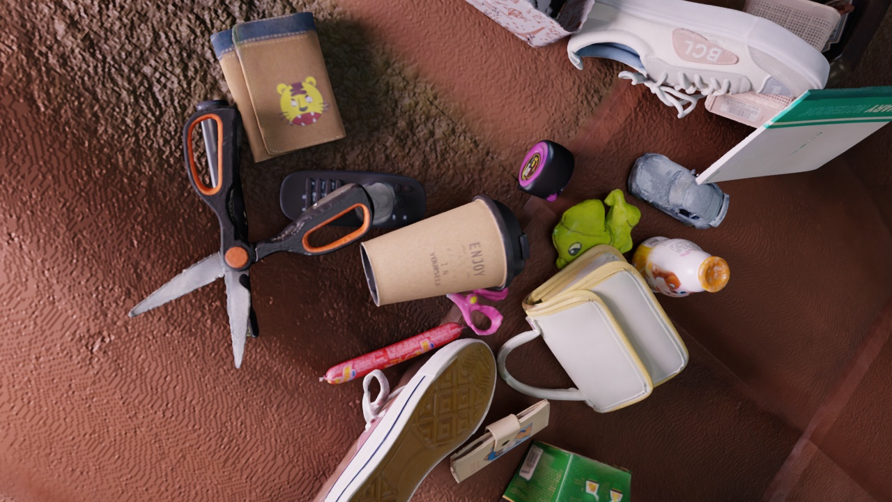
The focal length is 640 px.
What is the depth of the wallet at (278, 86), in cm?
56.7
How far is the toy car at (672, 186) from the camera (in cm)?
70.7
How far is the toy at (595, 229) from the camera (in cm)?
67.9
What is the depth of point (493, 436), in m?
0.639
